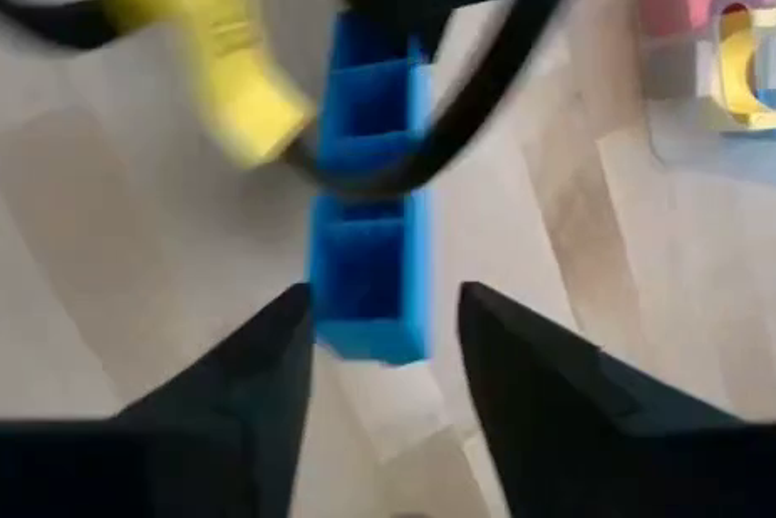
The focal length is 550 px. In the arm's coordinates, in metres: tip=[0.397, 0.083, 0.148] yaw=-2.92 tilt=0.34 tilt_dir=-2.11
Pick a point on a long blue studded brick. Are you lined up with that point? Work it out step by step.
Long blue studded brick: pixel (371, 235)
Going straight down, the gripper lands at: (286, 219)
Error right in the image ≈ 0.011 m
Error up in the image ≈ 0.008 m (measured parallel to the ground, though from here the point appears below the landing spot)
Image right, in the arm's axes = (cos(yaw), sin(yaw)) = (cos(-2.92), sin(-2.92)) = (-0.976, -0.220)
Image up, in the arm's axes = (-sin(yaw), cos(yaw)) = (0.220, -0.976)
Move = error right × image right + error up × image up = 0.011 × (-0.976, -0.220) + 0.008 × (0.220, -0.976) = (-0.009, -0.010) m
New position = tip + move = (0.397, 0.083) + (-0.009, -0.010) = (0.388, 0.073) m
Distance to move = √((-0.009)² + (-0.010)²) = 0.013 m
Lined up (within 0.02 m)? 0.013 < 0.02, so yes
